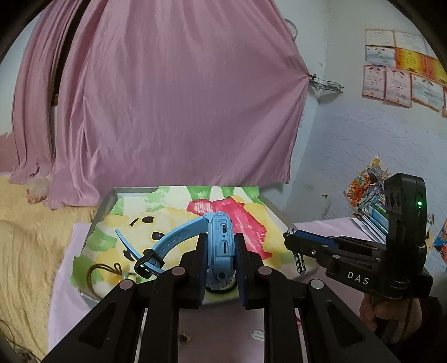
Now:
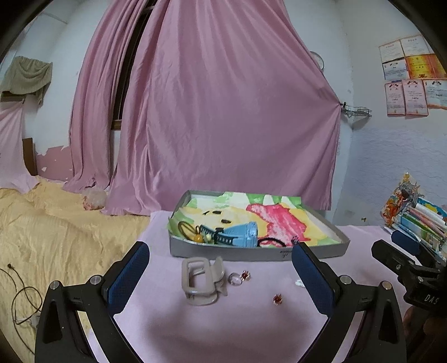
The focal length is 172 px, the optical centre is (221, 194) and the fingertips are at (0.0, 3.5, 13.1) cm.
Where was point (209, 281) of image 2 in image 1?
out of view
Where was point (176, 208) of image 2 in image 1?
[94, 224]
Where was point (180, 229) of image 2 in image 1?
[89, 281]
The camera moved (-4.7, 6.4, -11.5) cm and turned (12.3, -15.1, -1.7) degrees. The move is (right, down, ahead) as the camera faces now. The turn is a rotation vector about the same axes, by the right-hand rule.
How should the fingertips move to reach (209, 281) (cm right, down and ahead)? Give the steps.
Same point in image 1: out of view, so can't triangulate
Estimated depth ≈ 17.6 cm
Right of the camera ≈ -1.3 cm
Down from the camera ≈ 9.7 cm
Offset = (right, down, depth) − fingertips = (-1.3, 9.7, 17.6) − (0.0, 3.5, 13.1) = (-1.3, 6.2, 4.5) cm
If I closed now, would that point be between the fingertips? no
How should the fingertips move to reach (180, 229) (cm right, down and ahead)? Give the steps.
Same point in image 1: (89, 281)
Lens distortion: too large to triangulate
Estimated depth ≈ 24.9 cm
Right of the camera = (x − centre x) × depth / focal length = (180 − 221) × 24.9 / 172 = -5.9 cm
Down from the camera = (y − centre y) × depth / focal length = (229 − 194) × 24.9 / 172 = 5.1 cm
Offset = (right, down, depth) − fingertips = (-5.9, 5.1, 24.9) − (0.0, 3.5, 13.1) = (-5.9, 1.6, 11.8) cm
If I closed now, would that point be between the fingertips? no
